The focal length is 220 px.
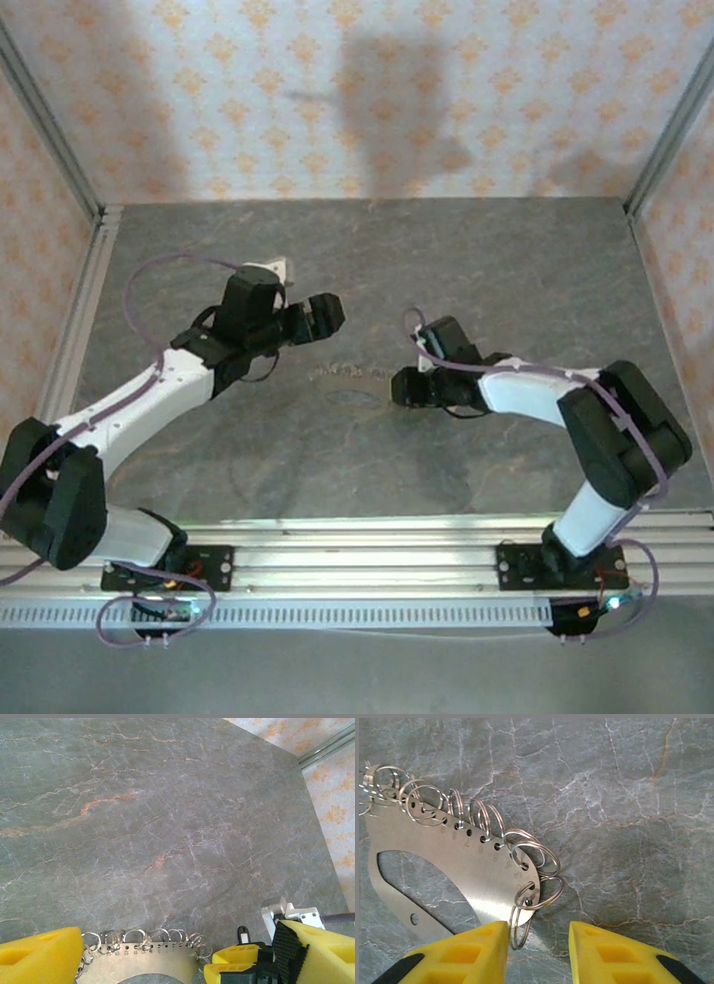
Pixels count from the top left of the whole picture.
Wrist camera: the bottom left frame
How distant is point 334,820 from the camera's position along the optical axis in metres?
0.644

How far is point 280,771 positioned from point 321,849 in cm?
24.3

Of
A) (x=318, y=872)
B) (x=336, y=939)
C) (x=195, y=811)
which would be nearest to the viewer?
(x=336, y=939)

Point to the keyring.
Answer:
[145,945]

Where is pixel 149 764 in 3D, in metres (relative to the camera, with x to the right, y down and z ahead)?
(-0.040, -0.135, 0.339)

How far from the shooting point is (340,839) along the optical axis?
0.631 m

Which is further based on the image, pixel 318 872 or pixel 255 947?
pixel 318 872

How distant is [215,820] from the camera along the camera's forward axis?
1.265 ft

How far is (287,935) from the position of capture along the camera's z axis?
0.083 meters

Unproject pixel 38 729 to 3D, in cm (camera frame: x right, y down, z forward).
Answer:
(-16.4, -14.8, 26.0)

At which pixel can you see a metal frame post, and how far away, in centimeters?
[327, 745], 64.0 centimeters

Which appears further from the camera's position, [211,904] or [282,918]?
[211,904]

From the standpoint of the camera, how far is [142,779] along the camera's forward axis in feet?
1.062

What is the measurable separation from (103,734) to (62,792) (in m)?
0.117

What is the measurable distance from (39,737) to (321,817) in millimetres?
745

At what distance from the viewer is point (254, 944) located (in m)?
0.279

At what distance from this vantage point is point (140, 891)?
270 mm

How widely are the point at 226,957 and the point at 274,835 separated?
30.2cm

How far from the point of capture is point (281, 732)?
583mm
